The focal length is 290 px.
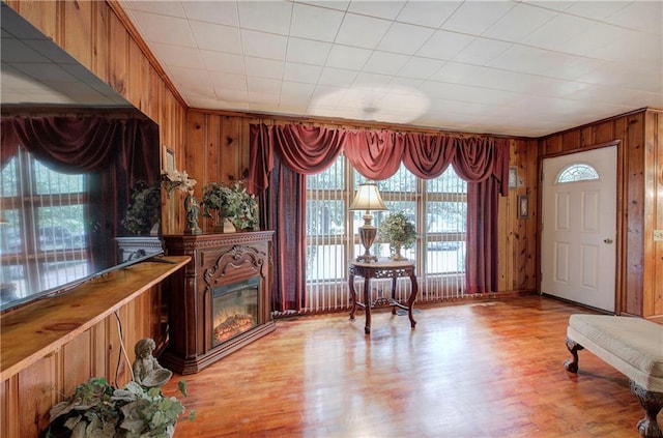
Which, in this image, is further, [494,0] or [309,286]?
[309,286]

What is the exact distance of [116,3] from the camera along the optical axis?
1.60 meters

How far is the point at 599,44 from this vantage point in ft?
6.43

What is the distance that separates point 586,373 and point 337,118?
333 cm

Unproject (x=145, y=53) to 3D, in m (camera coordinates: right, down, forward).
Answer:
(-1.31, -1.17, 2.04)

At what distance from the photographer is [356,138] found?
353cm

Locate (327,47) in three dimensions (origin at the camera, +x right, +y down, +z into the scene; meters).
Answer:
(-0.03, -1.19, 2.01)

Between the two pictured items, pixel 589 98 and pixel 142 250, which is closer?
pixel 142 250

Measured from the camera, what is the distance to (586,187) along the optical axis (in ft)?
12.3

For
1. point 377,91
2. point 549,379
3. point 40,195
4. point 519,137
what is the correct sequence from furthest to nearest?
point 519,137 → point 377,91 → point 549,379 → point 40,195

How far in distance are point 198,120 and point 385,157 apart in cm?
222

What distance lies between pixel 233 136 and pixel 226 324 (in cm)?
204

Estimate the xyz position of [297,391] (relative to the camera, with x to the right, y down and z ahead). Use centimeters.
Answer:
(-23, 119, 200)

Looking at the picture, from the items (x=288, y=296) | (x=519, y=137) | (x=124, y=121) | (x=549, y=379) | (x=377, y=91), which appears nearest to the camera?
(x=124, y=121)

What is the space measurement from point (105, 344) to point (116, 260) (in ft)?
2.15

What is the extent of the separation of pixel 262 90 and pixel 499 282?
406cm

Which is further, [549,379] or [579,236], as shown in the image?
[579,236]

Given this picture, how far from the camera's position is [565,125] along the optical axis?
3.76 m

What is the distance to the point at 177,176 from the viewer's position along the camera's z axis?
2.15 metres

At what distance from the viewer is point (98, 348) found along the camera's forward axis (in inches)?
60.2

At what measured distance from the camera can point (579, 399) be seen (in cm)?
193

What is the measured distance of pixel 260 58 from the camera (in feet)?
7.10

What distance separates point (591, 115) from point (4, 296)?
4908 mm
